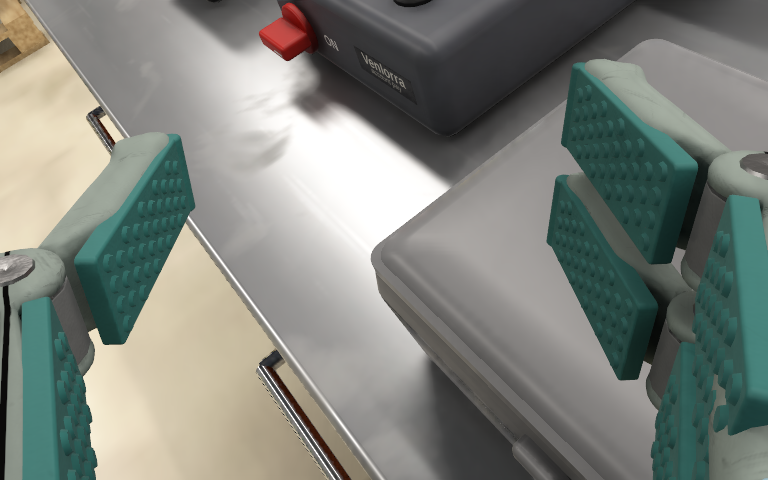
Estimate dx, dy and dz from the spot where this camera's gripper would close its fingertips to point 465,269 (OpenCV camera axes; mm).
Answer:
(31, 20, 91)

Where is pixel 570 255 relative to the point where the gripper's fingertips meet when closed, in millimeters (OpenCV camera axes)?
(43, 13, 7)

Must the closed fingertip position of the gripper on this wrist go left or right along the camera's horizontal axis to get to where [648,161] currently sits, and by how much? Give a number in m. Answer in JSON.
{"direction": "right", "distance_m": 0.043}

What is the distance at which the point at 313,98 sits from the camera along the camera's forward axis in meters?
0.444

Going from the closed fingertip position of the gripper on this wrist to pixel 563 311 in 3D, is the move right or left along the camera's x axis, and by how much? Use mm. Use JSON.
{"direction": "right", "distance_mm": 60}

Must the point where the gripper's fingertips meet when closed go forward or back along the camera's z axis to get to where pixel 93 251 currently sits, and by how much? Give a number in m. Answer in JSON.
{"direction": "back", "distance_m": 0.033}

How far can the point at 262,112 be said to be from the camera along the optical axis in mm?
450

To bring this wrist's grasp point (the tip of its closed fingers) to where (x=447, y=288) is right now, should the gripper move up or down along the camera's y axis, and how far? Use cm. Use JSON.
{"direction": "down", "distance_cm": 2.7}

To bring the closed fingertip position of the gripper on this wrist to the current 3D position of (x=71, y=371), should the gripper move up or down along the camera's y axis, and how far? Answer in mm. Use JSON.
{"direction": "down", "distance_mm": 28}

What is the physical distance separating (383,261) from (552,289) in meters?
0.065

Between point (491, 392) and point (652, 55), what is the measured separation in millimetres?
159

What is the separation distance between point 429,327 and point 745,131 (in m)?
0.134

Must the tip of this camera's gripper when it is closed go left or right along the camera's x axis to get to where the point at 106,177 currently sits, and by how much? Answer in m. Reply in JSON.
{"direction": "left", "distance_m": 0.051}

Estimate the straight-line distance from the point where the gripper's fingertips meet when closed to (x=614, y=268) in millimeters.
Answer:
49

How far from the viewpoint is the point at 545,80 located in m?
0.392

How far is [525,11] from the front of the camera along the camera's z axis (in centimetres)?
35.0

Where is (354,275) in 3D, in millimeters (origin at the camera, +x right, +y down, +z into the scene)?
(-16, 19, 338)

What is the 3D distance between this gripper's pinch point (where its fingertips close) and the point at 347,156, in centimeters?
27.2

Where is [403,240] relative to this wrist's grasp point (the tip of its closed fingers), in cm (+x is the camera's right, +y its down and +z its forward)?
(0.9, 1.0, 10.7)

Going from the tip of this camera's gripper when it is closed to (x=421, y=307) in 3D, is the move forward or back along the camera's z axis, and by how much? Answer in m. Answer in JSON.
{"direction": "forward", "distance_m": 0.092}
